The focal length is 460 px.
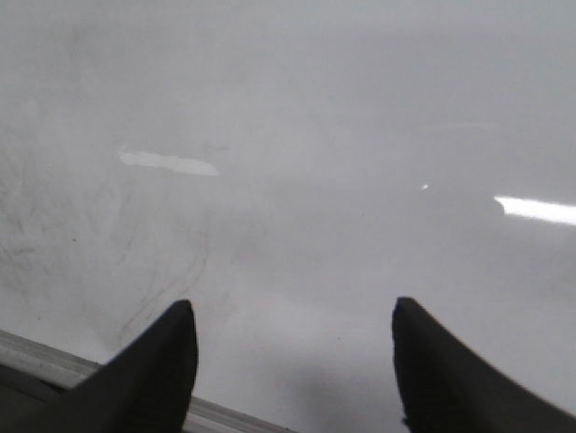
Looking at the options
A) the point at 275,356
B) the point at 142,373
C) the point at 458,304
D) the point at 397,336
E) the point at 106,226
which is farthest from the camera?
the point at 106,226

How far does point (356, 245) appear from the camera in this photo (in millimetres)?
209

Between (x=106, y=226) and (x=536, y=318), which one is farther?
(x=106, y=226)

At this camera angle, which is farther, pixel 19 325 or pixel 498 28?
pixel 19 325

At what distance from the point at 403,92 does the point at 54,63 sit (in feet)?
0.621

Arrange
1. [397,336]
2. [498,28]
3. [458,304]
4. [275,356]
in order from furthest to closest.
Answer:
[275,356], [458,304], [498,28], [397,336]

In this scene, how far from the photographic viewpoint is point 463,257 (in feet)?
0.637

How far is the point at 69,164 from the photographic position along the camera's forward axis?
260 mm

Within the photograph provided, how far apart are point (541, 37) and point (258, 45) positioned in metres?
0.116

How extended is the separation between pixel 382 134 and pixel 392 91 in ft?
0.060

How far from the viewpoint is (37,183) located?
27.1 cm

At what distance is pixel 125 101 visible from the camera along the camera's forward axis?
24.1cm

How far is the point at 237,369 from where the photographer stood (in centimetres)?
24.2

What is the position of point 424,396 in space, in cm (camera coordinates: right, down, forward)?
(2.6, 3.5, 9.0)

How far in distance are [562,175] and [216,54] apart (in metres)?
0.158

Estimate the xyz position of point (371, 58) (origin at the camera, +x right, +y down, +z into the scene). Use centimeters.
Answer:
(3.6, -6.7, 19.4)

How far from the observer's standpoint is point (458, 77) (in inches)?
7.20

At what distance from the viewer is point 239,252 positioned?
0.758 feet

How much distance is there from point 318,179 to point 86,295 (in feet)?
0.511

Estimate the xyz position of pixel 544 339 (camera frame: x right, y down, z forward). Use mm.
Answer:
(105, 50, 189)

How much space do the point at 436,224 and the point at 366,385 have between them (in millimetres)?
84

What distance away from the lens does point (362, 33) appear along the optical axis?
193 mm

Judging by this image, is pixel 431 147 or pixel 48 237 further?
pixel 48 237
